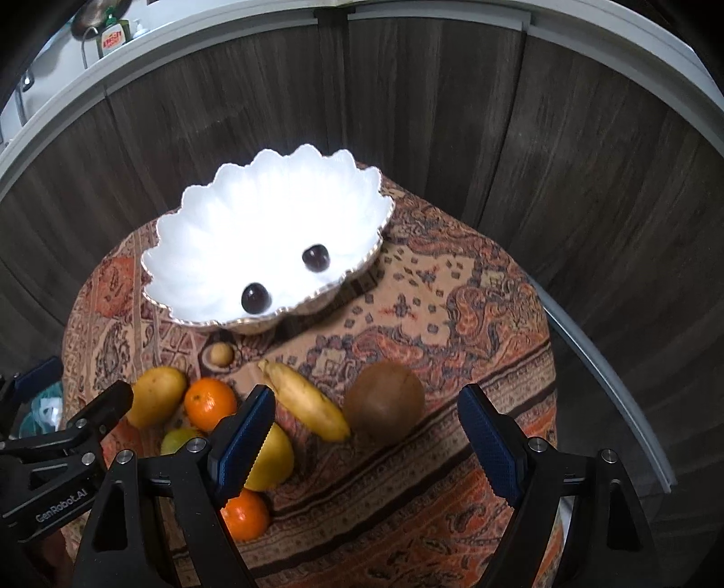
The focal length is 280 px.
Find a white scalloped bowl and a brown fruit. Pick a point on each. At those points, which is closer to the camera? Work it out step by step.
White scalloped bowl: at (242, 229), depth ≈ 33.6 cm
Brown fruit: at (383, 407), depth ≈ 17.7 cm
Compare the depths: 17.7 < 33.6
Answer: brown fruit
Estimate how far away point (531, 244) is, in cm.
32.0
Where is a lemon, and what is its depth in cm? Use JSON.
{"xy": [272, 466], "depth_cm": 15.9}
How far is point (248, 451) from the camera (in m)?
0.080
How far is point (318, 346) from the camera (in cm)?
25.3
